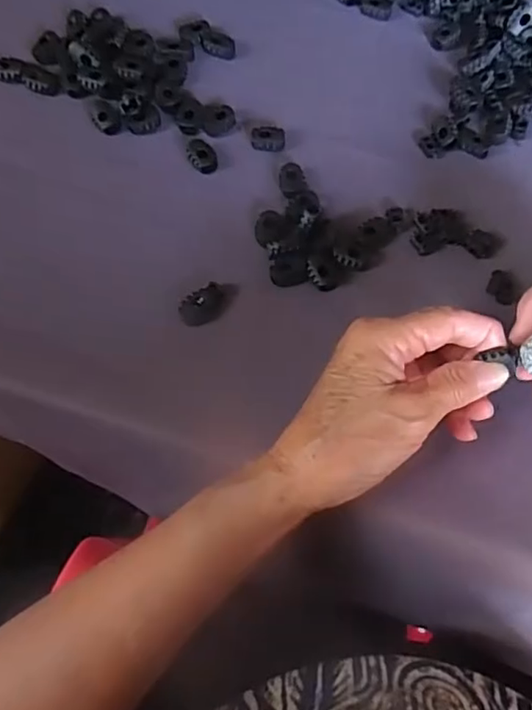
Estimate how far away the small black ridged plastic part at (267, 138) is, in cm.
38.7
